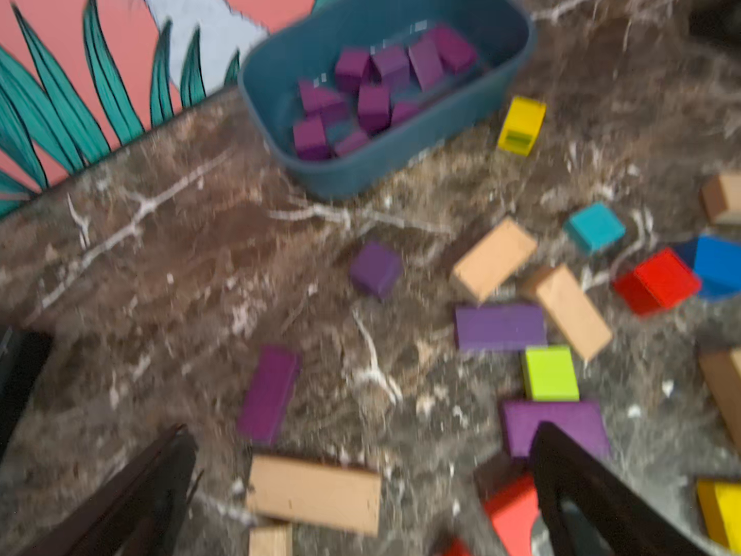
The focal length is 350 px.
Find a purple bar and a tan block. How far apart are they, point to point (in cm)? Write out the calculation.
Purple bar: at (271, 389), depth ~ 25.4 cm
Tan block: at (552, 286), depth ~ 24.6 cm
Offset across the image ~ 21.4 cm
Depth offset = 25.4 - 24.6 = 0.8 cm
Distance = sqrt(offset across the image**2 + depth offset**2) = sqrt(21.4**2 + 0.8**2) = 21.4 cm
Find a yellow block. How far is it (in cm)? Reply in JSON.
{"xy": [524, 117], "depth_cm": 29.8}
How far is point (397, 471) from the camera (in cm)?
23.6
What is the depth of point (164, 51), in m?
0.379
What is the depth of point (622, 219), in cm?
28.1
